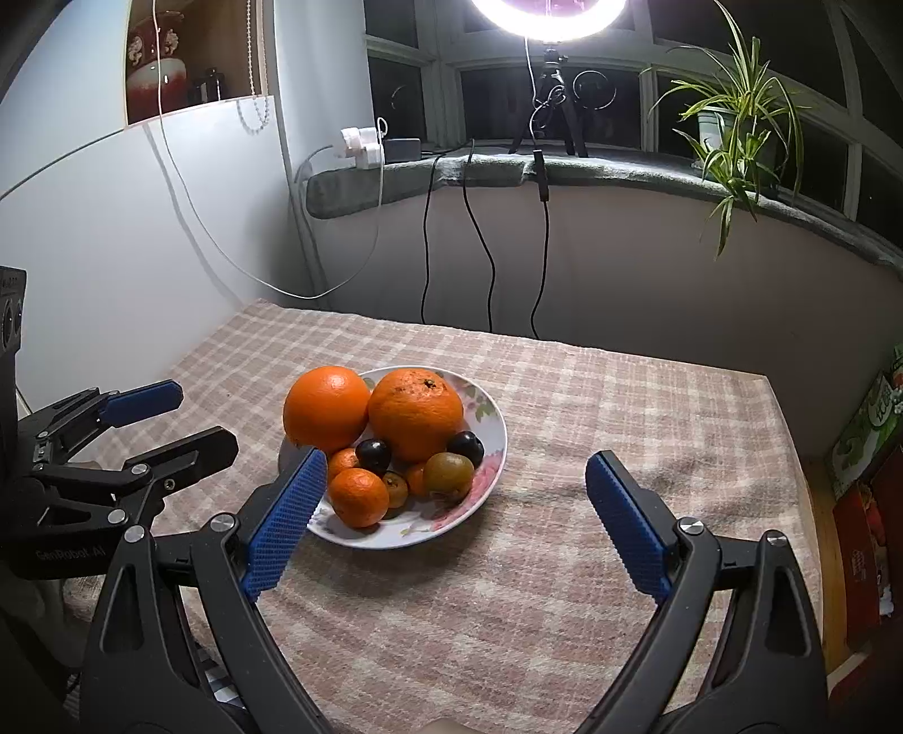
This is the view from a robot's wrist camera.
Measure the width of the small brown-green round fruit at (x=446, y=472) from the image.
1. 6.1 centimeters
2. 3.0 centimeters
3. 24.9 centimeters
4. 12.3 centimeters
2

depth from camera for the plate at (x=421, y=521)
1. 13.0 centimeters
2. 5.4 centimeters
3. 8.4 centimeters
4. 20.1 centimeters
4

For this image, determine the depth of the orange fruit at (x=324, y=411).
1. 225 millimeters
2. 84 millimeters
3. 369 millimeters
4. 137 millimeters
1

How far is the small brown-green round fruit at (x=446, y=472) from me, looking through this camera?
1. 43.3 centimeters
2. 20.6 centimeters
2

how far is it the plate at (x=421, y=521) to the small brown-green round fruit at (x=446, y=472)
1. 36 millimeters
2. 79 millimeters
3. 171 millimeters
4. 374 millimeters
1

